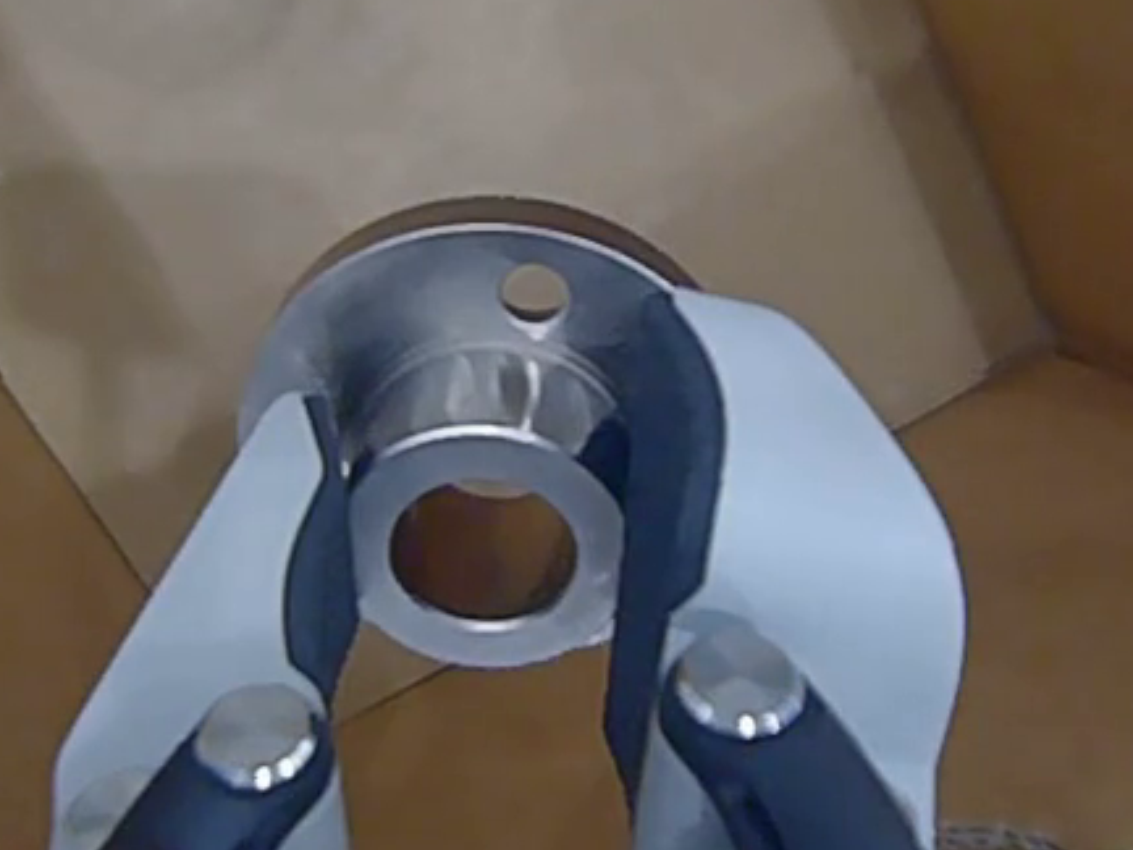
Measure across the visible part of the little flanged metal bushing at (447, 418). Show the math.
True span ≈ 4.6 cm
Endpoints: (401, 642), (492, 203)
Apparent span = √((492 − 401)² + (642 − 203)²) = 448 px
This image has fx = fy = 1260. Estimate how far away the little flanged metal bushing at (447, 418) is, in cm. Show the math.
Depth = focal length × true span / apparent span = 1260 × 4.6 / 448 = 12.9 cm
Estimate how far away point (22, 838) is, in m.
0.194
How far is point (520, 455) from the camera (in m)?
0.116
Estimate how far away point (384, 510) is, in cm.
12.1
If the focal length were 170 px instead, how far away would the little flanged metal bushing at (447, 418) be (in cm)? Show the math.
Depth = focal length × true span / apparent span = 170 × 4.6 / 448 = 1.7 cm
